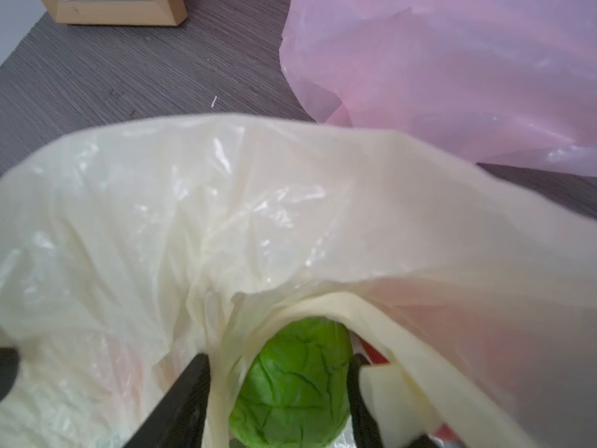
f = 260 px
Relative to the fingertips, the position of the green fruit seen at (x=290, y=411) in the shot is lower.
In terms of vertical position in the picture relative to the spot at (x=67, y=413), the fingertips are further up.
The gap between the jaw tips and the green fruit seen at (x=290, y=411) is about 0.013m.
